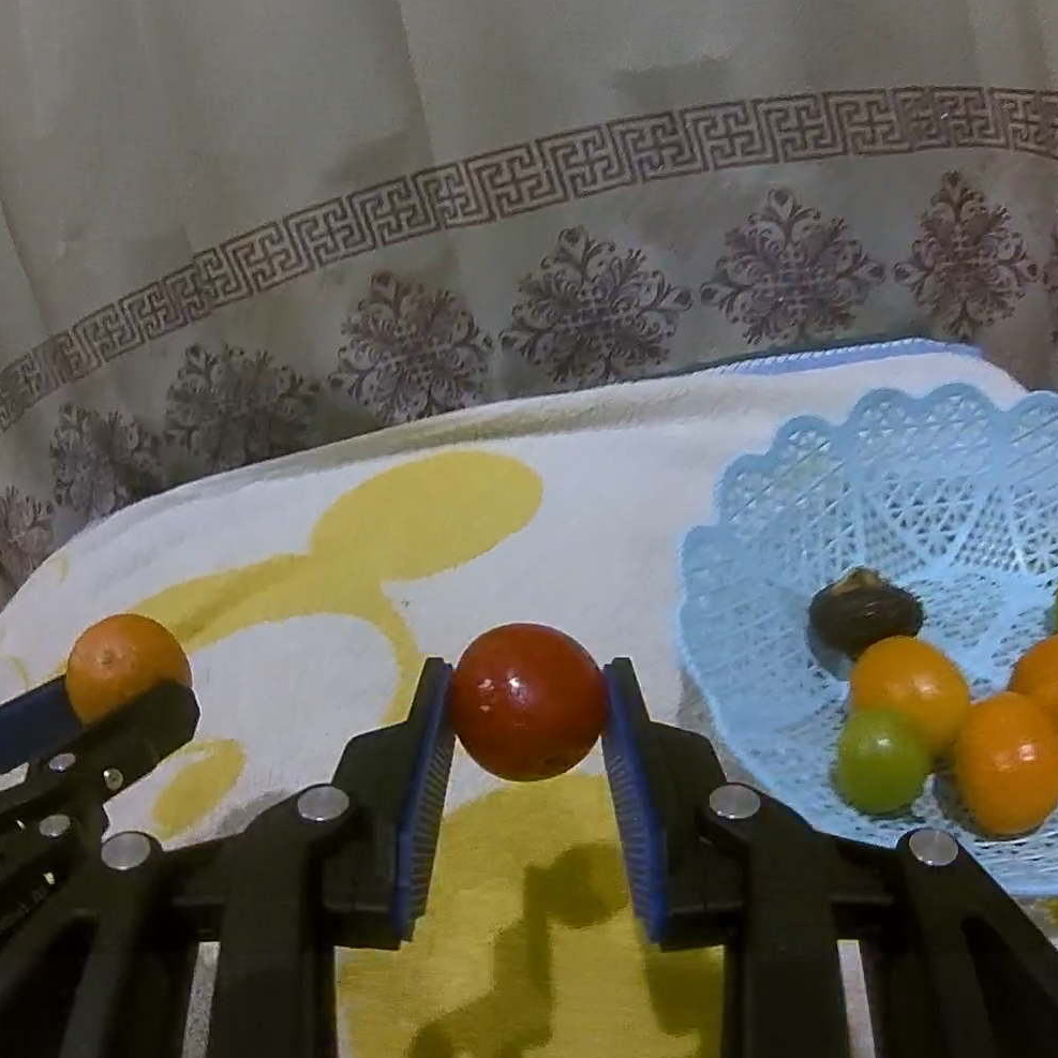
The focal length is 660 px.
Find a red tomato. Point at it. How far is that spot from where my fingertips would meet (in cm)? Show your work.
Where the fingertips would meet: pixel (530, 697), depth ≈ 12.9 cm
Red tomato: pixel (526, 710), depth ≈ 10.8 cm
Forward = object depth − fingertip depth = 10.8 − 12.9 = -2.1 cm
Right of the fingertips ≈ -0.1 cm
Down from the fingertips ≈ -0.4 cm
Distance = √(forward² + right² + down²) = √((-2.1)² + (-0.1)² + (-0.4)²) = 2.1 cm
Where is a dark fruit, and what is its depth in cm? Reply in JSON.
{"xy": [853, 613], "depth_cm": 19.6}
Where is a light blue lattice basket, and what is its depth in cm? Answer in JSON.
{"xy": [960, 496], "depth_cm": 23.5}
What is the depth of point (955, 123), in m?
0.34
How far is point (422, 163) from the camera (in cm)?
42.3
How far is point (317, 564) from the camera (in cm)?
37.2
